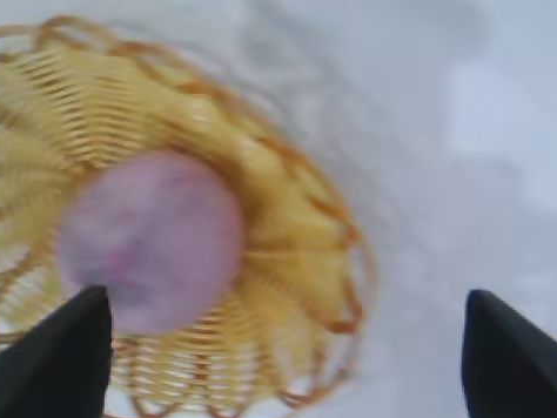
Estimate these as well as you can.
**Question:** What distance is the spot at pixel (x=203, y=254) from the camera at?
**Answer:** Depth: 214 mm.

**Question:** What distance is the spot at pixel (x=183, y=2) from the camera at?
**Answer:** Depth: 214 mm.

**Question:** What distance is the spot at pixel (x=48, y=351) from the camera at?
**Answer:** Depth: 95 mm.

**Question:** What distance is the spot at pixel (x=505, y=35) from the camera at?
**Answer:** Depth: 199 mm.

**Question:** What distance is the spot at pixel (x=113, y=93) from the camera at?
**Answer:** Depth: 227 mm.

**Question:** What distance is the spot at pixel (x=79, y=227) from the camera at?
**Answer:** Depth: 218 mm.

